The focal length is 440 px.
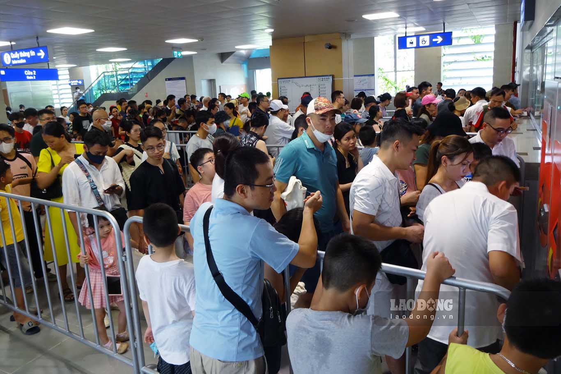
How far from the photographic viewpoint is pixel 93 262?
363 centimetres

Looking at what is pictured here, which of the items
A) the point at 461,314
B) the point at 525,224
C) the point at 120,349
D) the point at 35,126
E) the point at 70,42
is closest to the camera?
the point at 461,314

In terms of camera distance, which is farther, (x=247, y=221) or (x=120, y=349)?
(x=120, y=349)

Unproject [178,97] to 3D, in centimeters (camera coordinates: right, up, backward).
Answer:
(-542, 476, -2323)

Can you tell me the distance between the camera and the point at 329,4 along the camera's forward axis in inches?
354

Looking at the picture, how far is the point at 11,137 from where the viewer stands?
468cm

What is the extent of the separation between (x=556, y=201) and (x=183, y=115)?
362 inches

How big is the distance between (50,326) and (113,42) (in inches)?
479

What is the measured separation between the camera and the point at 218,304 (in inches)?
76.4

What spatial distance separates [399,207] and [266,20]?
8.98 m

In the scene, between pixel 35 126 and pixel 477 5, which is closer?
pixel 35 126

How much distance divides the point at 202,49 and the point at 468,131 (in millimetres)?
12803

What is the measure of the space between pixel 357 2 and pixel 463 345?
8554 mm

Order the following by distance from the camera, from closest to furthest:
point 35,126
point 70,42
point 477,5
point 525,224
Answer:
point 525,224 < point 35,126 < point 477,5 < point 70,42

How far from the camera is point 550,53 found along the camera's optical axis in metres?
6.34

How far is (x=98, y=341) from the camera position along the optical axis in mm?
3377

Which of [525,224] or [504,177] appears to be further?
[525,224]

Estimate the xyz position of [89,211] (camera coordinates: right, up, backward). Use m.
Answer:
(-1.35, -0.17, -3.09)

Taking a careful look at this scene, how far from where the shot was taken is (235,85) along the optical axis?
1108 inches

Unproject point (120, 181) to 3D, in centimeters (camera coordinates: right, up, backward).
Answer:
(-156, 6, -425)

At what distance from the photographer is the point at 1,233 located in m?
3.95

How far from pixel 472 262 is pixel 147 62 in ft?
82.5

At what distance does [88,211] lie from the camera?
3105 millimetres
